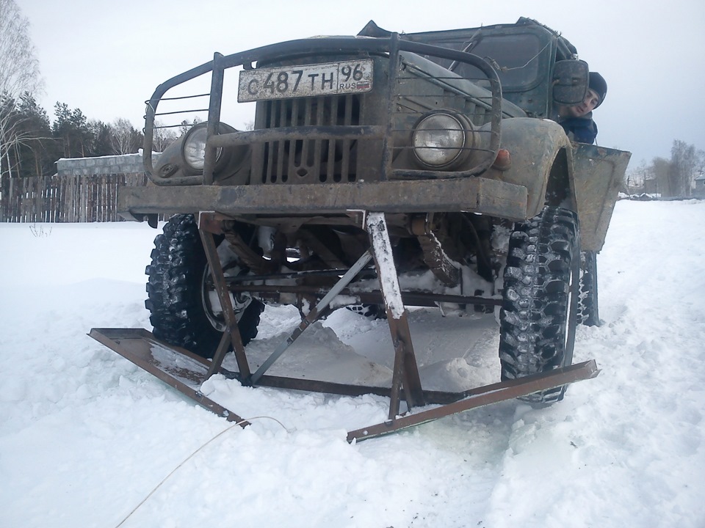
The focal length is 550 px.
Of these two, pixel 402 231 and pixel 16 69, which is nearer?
pixel 402 231

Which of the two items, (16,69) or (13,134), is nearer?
(16,69)

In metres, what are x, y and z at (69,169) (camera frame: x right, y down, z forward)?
(-11.00, -3.67, 21.41)

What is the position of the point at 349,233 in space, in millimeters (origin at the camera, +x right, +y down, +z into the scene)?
(-17, -200, 3613)

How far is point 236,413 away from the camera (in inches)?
107

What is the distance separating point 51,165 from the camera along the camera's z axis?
2698cm

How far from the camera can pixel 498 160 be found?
8.39ft

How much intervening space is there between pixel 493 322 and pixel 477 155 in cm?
273

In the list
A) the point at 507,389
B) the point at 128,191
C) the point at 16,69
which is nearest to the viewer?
the point at 507,389

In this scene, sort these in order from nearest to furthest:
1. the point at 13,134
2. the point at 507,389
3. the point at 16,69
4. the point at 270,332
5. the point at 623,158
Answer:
the point at 507,389
the point at 623,158
the point at 270,332
the point at 16,69
the point at 13,134

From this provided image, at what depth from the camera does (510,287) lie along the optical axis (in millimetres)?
2674

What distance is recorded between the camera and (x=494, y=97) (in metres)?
2.48

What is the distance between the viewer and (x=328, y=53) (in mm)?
2658

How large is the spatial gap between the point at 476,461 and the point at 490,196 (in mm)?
1160

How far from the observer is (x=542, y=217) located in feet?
9.25

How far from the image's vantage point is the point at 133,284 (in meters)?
5.82

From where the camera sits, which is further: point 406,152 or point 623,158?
point 623,158

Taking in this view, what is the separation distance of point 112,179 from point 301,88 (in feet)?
46.3

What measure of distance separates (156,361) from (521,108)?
3.20 meters

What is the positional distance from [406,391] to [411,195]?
3.39 ft

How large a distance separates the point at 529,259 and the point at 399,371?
839 millimetres

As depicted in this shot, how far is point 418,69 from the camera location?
2887 millimetres

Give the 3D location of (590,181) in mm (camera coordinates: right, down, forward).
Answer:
(1884, -655, 4371)
